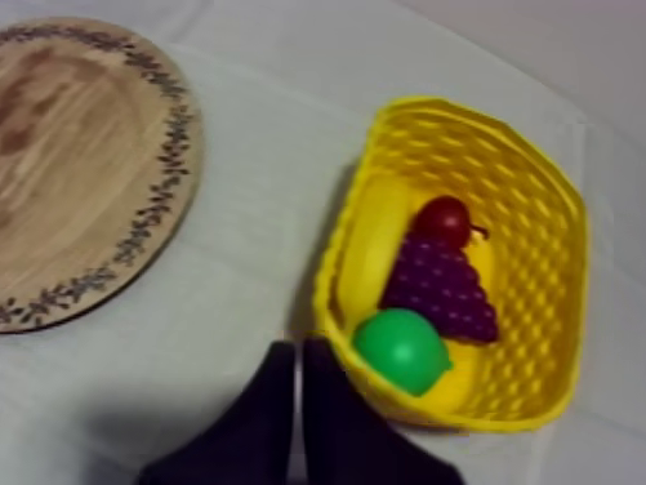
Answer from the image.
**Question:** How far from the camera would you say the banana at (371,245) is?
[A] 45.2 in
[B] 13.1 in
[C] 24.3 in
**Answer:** [B]

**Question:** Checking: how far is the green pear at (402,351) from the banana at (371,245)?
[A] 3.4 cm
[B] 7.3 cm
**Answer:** [B]

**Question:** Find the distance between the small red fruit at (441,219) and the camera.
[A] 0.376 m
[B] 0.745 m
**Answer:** [A]

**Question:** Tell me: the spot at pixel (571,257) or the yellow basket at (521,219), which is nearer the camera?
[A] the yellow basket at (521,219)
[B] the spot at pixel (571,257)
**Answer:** [B]

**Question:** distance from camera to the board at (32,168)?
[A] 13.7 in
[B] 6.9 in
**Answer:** [A]

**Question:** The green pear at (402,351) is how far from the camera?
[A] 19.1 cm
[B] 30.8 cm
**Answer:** [B]

